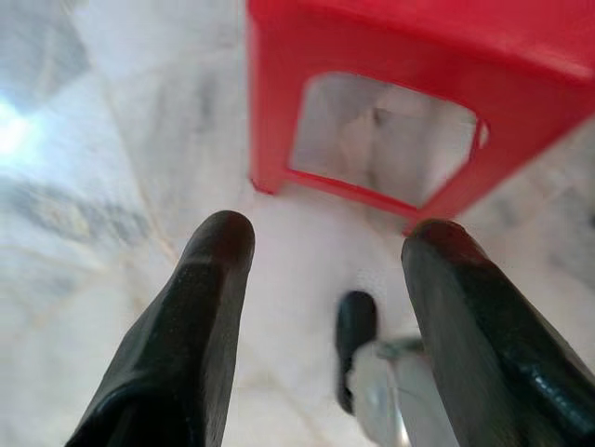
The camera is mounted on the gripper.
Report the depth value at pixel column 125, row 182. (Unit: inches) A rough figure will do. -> 26in.
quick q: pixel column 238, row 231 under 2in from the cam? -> No.
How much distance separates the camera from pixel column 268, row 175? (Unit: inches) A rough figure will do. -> 23in.
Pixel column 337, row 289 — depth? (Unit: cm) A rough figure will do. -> 64cm.
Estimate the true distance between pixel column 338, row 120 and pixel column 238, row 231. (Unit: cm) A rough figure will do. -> 62cm.
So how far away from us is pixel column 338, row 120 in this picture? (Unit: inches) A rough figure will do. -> 27in.
